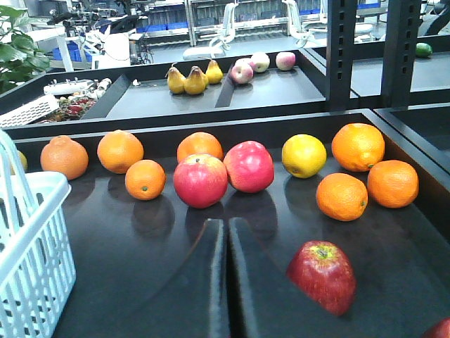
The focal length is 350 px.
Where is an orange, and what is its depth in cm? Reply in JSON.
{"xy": [392, 179], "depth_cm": 52.6}
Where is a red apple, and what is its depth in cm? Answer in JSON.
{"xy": [319, 269], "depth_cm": 36.2}
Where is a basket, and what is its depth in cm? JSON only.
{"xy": [36, 260], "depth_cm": 36.0}
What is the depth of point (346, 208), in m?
0.508
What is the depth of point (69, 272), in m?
0.442
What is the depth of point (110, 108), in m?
1.208
